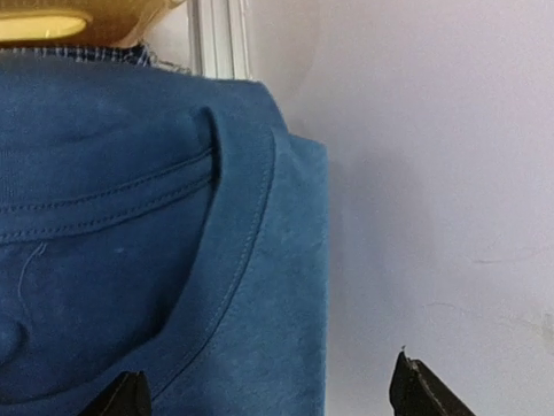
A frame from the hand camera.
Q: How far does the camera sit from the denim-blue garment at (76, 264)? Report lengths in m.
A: Somewhere near 0.109 metres.
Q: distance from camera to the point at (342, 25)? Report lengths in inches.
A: Depth: 8.0 inches.
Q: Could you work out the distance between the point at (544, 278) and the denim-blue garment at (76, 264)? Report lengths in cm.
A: Close to 16.7 centimetres.
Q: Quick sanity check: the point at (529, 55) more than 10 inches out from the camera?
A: no
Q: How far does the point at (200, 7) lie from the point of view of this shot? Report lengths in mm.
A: I'd estimate 223 millimetres.
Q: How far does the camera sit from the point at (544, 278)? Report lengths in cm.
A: It's roughly 13.0 centimetres from the lens.
